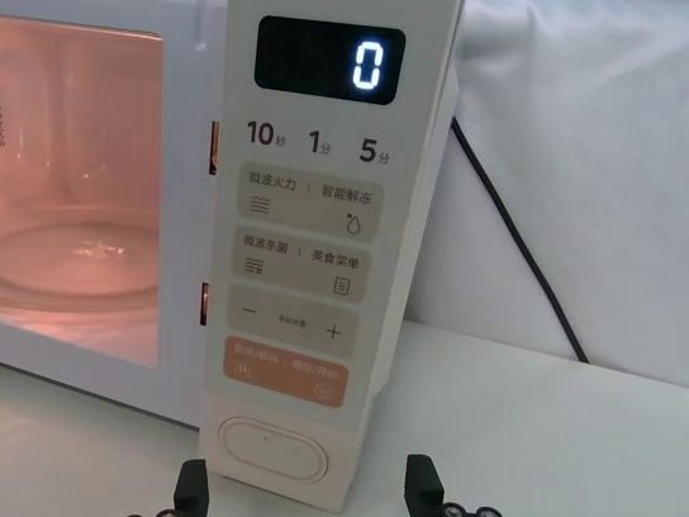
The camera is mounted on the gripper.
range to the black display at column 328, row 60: 17 cm
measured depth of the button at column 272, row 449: 25 cm
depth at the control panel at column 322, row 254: 20 cm
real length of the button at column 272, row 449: 6 cm
